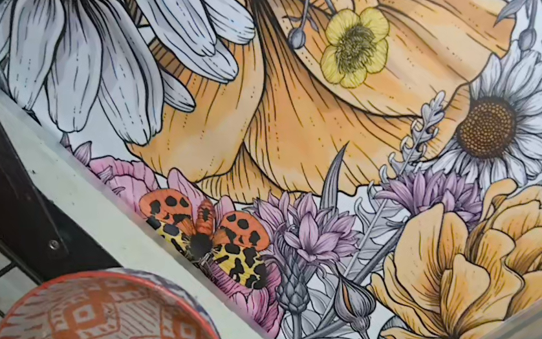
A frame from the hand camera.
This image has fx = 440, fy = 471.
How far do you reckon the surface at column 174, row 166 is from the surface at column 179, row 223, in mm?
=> Approximately 59 millimetres.
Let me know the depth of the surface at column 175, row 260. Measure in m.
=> Approximately 0.429 metres.
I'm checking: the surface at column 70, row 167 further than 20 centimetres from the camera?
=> Yes.
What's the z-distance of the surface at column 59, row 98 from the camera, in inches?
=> Approximately 17.3 inches.
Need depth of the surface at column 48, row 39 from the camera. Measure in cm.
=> Approximately 42.4 centimetres.
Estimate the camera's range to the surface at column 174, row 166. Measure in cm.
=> Approximately 44.8 centimetres.
